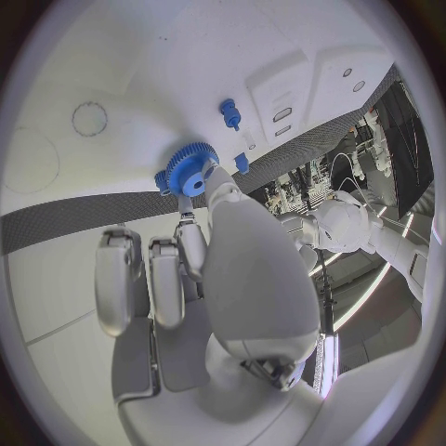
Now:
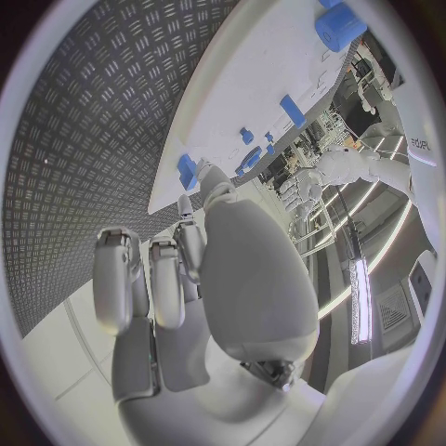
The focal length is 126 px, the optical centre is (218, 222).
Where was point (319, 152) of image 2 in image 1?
[306, 200]
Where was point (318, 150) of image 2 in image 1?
[306, 196]
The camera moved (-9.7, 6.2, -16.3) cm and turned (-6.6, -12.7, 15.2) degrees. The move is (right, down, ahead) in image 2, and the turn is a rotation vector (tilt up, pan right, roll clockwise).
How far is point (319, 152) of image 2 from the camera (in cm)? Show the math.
Match in image 1: (306, 200)
Lens distortion: too large to triangulate
Estimated depth ≈ 62.6 cm
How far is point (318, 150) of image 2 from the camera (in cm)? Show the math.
Match in image 1: (306, 196)
Lens distortion: too large to triangulate
Estimated depth ≈ 62.5 cm
